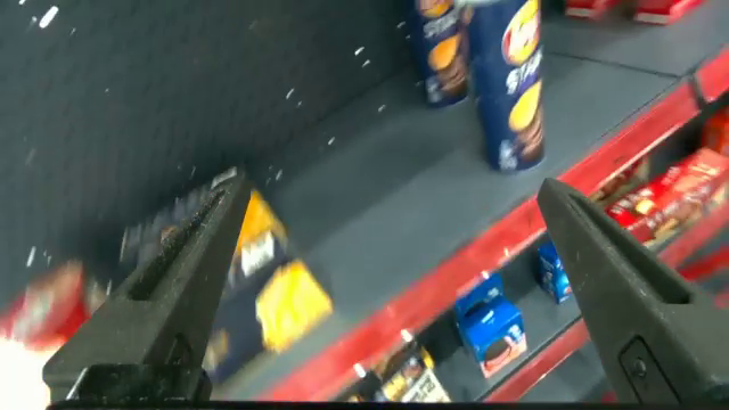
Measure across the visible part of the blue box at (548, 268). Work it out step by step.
Real size ~ 11.4 cm
Edge pixels: (540, 247), (561, 301)
Size in the image = sqrt((561 - 540)**2 + (301 - 247)**2) = 58 px
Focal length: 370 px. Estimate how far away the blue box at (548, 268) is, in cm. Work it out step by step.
Distance = focal length * real size / size in the image = 370 * 11.4 / 58 = 72.7 cm
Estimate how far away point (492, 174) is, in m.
0.433
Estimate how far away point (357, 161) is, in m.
0.544
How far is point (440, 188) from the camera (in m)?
0.448
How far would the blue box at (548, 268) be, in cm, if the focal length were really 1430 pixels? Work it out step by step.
Distance = focal length * real size / size in the image = 1430 * 11.4 / 58 = 281.1 cm
